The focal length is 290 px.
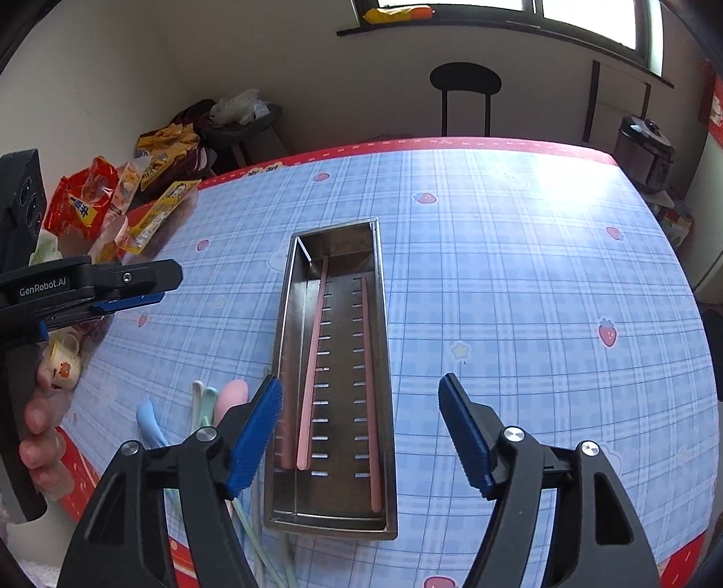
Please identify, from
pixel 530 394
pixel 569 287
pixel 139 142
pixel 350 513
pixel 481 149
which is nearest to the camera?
pixel 350 513

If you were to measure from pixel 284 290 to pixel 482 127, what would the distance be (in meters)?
1.135

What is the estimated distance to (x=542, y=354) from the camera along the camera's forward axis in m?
0.210

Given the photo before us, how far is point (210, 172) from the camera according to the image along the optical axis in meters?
0.808

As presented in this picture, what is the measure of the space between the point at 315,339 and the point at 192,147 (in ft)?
2.985

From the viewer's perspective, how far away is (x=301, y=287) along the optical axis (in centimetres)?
28.8

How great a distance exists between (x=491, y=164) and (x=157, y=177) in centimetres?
91.2

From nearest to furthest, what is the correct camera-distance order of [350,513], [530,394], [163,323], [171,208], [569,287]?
1. [350,513]
2. [530,394]
3. [569,287]
4. [163,323]
5. [171,208]

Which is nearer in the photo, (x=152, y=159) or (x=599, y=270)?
(x=599, y=270)

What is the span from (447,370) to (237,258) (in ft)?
1.000

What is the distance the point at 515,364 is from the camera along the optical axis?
0.700 feet

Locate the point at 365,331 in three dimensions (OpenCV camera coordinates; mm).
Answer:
(3, 35, 263)

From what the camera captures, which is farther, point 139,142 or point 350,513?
point 139,142

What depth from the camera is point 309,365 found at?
25.4 cm

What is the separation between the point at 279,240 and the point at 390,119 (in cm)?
96.7

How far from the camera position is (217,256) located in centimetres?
38.3

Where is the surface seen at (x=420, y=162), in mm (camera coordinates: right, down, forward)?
(91, -204, 401)

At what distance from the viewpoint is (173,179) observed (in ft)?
2.295

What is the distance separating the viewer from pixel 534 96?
2.618ft

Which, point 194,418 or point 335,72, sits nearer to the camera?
point 194,418

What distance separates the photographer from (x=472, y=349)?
0.758ft

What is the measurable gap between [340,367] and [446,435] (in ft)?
0.361

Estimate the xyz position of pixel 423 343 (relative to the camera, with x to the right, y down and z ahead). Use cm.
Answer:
(5.5, 4.3, 24.5)
